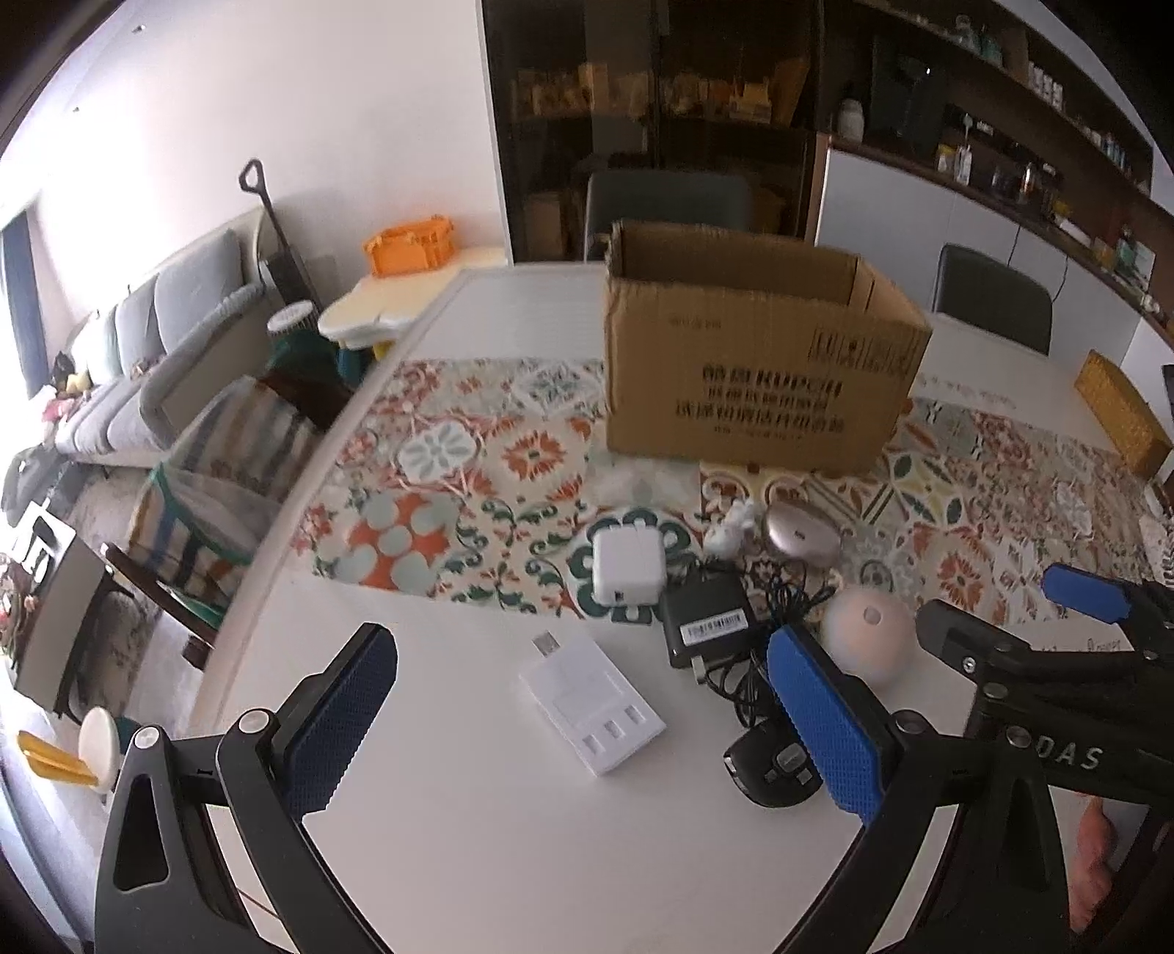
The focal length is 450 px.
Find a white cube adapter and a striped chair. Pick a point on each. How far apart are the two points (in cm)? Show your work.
White cube adapter: pixel (626, 563), depth ≈ 27.0 cm
Striped chair: pixel (213, 478), depth ≈ 36.0 cm
Gap in the image plane ≈ 42.1 cm
Depth gap = 36.0 − 27.0 = 9.0 cm
Straight-line distance = √(gap in the image plane² + depth gap²) = √(42.1² + 9.0²) = 43.1 cm
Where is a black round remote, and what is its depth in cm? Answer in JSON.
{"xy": [771, 760], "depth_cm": 19.1}
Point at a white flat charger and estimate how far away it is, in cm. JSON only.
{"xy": [591, 701], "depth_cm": 23.1}
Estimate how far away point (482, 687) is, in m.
0.255
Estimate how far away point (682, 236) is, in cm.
34.0
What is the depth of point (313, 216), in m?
1.374
